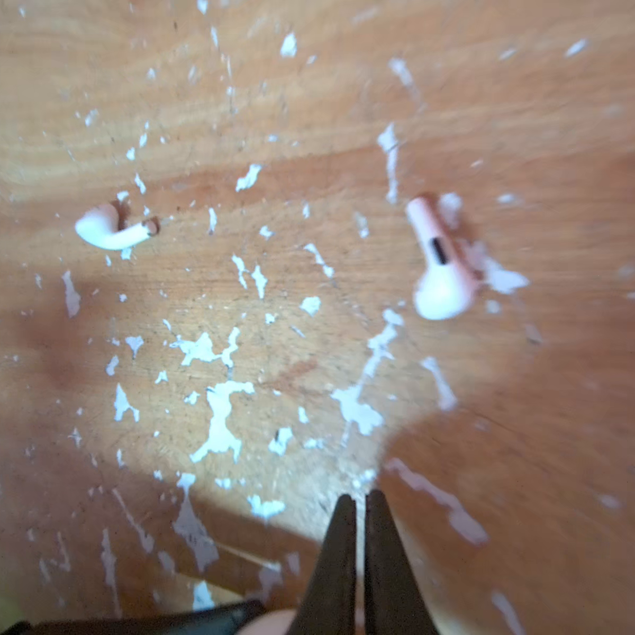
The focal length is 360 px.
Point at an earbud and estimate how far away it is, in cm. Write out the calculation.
Pixel: (96, 228)
Edges: (82, 217), (143, 240)
Span in pixels = √((143 - 82)² + (240 - 217)²) = 65 px
True span ≈ 2.5 cm
Depth = focal length × true span / span in pixels = 360 × 2.5 / 65 = 13.8 cm
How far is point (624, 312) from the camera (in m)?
0.088
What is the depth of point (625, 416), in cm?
8.7
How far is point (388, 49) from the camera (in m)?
0.112
